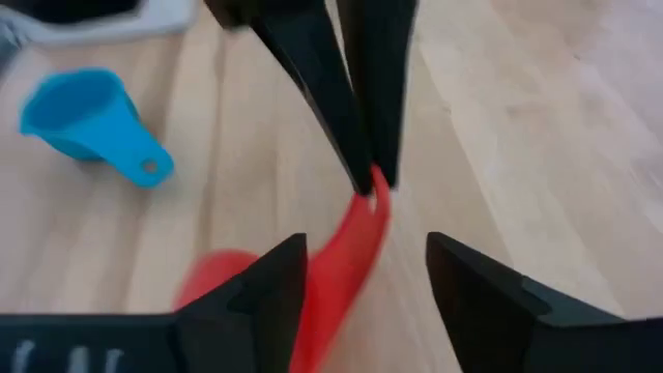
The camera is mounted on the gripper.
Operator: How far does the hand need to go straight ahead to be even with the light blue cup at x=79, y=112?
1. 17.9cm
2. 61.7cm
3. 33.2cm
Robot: 1
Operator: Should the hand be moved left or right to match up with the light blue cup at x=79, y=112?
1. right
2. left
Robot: 2
